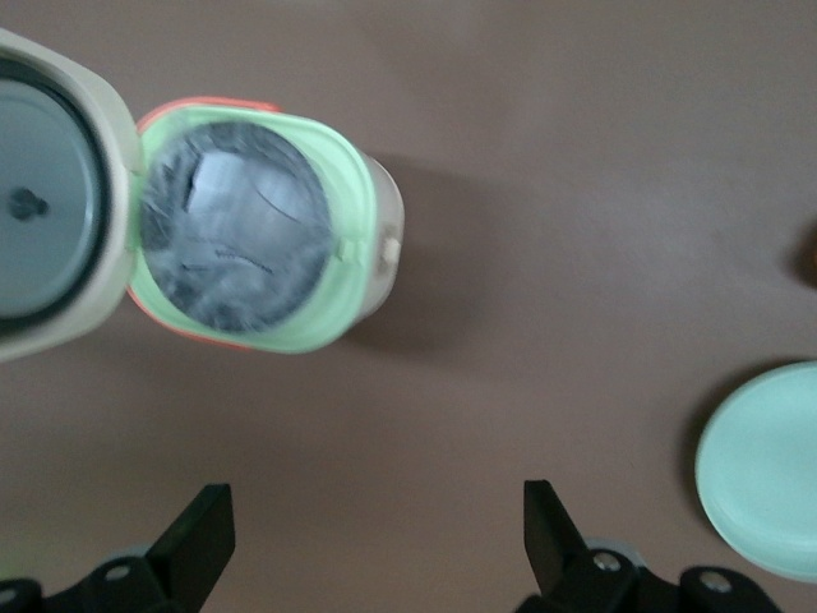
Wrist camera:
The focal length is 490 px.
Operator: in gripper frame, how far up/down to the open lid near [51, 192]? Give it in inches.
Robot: The up/down offset of the open lid near [51, 192] from the tool axis, in the gripper's own frame, is 4.0 in up.
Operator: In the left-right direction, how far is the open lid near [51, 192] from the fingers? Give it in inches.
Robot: Roughly 7.4 in left for the open lid near [51, 192].
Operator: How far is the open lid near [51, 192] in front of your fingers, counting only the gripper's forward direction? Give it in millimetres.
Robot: 124 mm along the approach axis.
